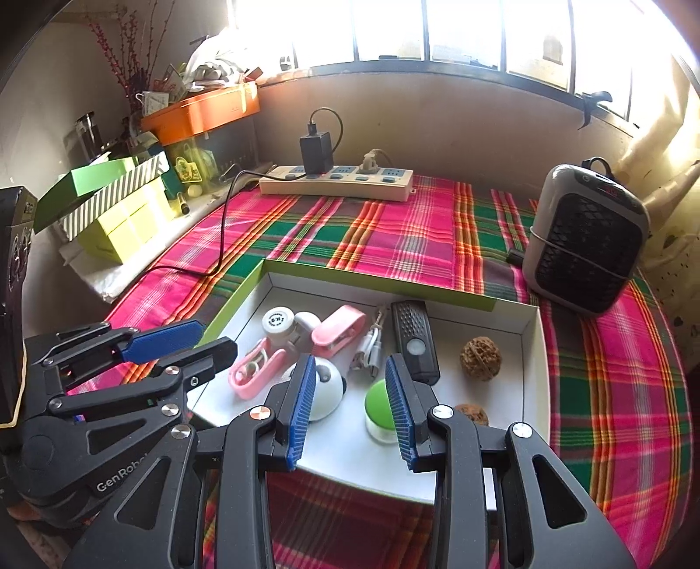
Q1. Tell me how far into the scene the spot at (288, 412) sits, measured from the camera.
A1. Roughly 79 millimeters

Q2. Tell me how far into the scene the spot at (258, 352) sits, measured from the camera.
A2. Roughly 188 millimeters

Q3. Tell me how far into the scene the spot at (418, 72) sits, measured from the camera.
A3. Roughly 348 millimeters

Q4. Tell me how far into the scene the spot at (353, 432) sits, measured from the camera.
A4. Roughly 157 millimeters

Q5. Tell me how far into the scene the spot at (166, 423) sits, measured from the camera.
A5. Roughly 69 millimeters

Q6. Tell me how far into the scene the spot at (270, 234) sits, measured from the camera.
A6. Roughly 333 millimeters

